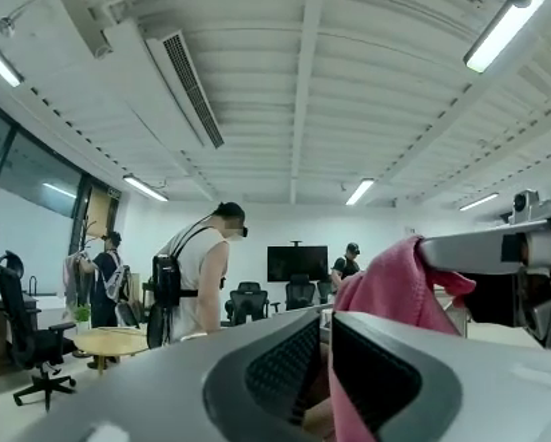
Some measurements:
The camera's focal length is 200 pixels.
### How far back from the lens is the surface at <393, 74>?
I'd say 1.451 m.

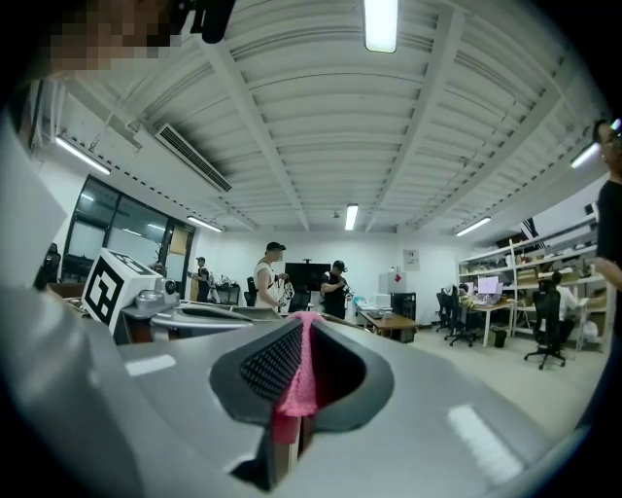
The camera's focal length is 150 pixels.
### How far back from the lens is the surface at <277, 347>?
I'd say 0.069 m.

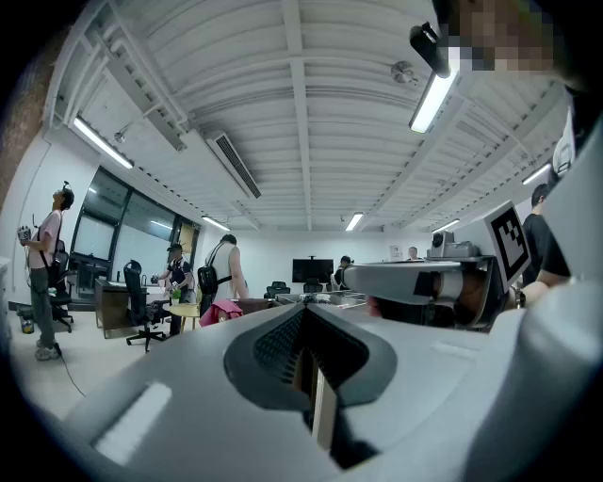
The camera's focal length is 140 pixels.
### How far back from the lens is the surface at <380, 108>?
I'd say 1.326 m.

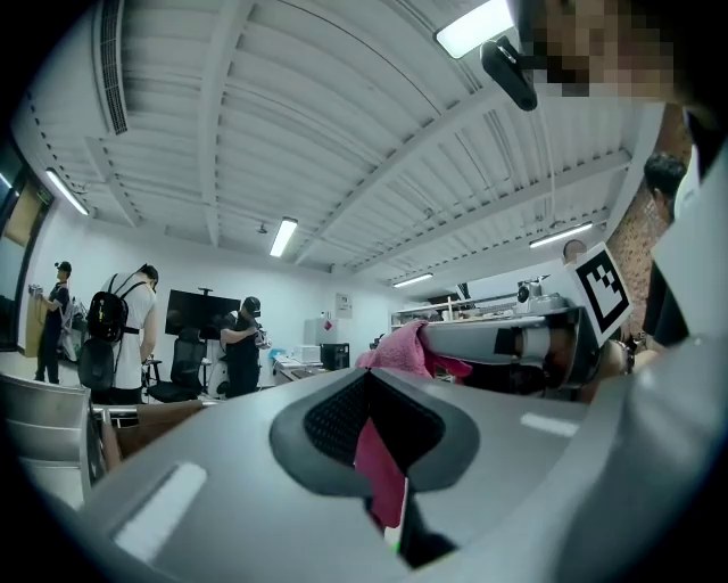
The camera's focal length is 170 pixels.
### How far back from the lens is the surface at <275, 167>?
I'd say 1.707 m.

